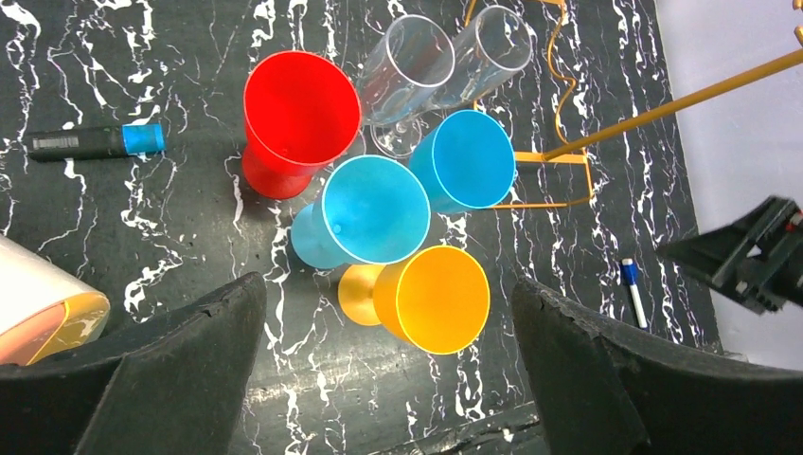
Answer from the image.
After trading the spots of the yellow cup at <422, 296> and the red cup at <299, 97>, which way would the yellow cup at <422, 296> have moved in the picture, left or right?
left
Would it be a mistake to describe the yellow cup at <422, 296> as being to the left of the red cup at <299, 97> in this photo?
yes
